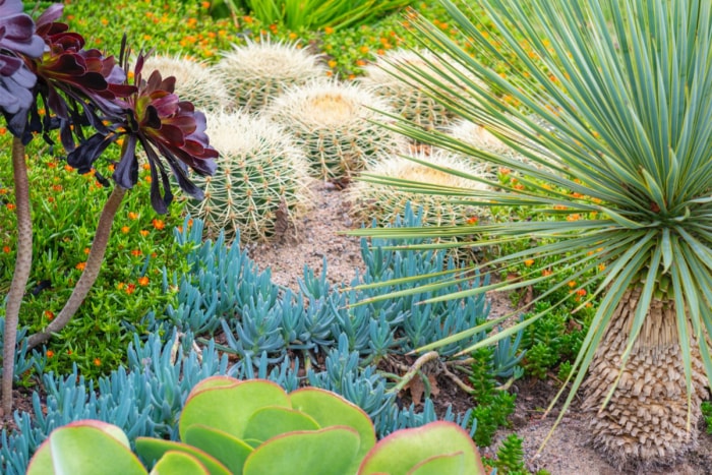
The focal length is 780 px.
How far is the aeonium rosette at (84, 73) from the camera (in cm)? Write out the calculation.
Endpoints: (62, 7), (62, 143)
Physical span ≈ 30.2 cm
Span in the image = 143 - 7 = 136 px
Depth = focal length × physical span / span in the image = 780 × 30.2 / 136 = 173.2 cm
